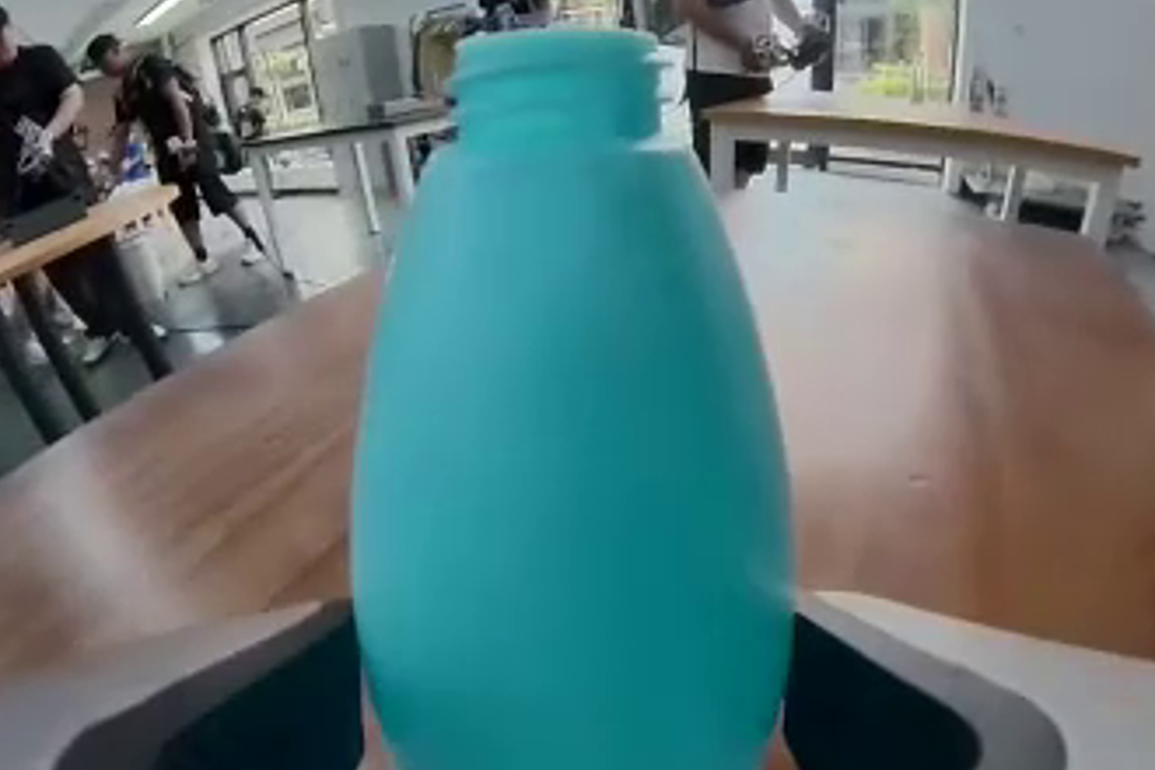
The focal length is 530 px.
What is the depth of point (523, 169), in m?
0.08
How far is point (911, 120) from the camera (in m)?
1.03
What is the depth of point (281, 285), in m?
2.57
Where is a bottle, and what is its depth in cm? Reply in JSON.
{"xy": [572, 600], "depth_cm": 7.4}
